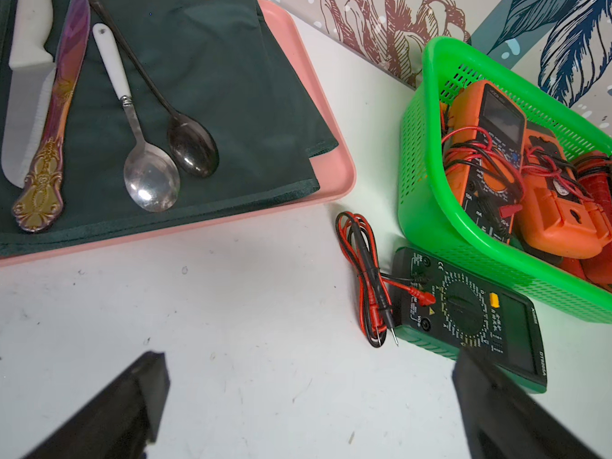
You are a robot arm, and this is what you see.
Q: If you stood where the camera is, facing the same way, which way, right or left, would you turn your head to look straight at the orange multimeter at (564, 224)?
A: Right.
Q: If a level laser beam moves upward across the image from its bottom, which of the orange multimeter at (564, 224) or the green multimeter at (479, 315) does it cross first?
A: The green multimeter.
